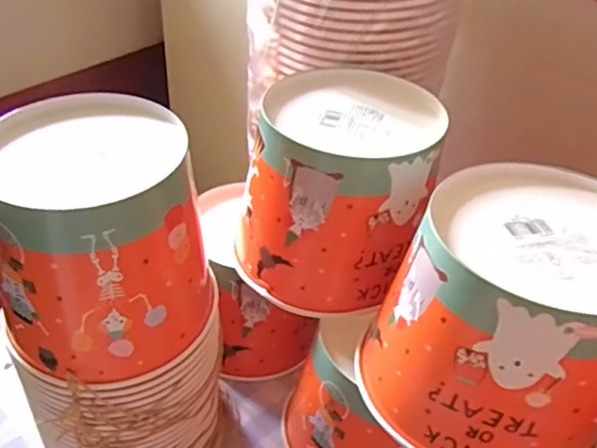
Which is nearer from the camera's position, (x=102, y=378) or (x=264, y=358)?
(x=102, y=378)

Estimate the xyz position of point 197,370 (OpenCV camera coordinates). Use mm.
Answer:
(-77, 111, 424)

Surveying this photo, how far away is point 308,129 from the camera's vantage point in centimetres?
43.9

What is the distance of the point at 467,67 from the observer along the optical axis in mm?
654

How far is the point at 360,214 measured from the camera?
42.1cm

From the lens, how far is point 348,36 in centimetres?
49.8

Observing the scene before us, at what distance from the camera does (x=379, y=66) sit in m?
0.517

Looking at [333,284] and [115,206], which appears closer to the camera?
[115,206]

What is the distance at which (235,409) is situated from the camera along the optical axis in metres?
0.541

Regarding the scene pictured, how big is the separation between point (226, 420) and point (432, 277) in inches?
11.01

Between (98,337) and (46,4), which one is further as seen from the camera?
(46,4)

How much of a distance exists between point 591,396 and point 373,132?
0.220m

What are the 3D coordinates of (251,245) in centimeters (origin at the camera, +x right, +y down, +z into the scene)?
(-4.0, 1.8, 47.7)

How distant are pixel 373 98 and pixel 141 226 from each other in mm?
236

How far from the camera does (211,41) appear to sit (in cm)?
116.4

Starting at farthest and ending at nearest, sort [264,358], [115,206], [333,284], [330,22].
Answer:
1. [264,358]
2. [330,22]
3. [333,284]
4. [115,206]

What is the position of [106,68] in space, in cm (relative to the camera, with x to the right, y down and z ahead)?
(-34.4, -27.2, 103.0)

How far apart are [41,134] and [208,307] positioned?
0.164m

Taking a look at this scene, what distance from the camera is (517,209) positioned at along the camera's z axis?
1.236 feet

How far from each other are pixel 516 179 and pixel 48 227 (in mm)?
291

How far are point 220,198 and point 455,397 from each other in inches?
12.85

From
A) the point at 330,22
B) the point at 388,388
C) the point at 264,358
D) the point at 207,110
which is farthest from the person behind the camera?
the point at 207,110

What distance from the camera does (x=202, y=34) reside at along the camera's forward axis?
114.7 centimetres
